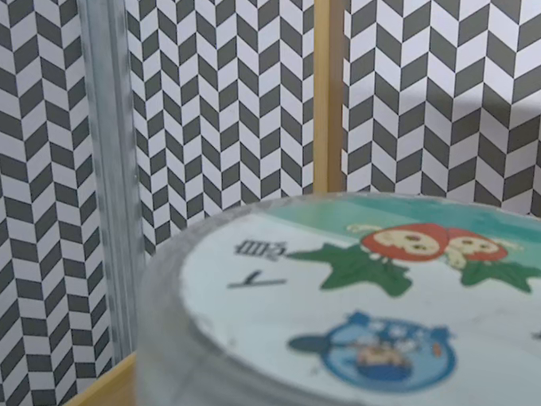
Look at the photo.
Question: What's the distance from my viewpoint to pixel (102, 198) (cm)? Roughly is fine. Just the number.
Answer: 66

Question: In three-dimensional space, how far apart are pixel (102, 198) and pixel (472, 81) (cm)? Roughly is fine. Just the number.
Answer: 44

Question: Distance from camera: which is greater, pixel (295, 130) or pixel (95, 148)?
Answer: pixel (95, 148)

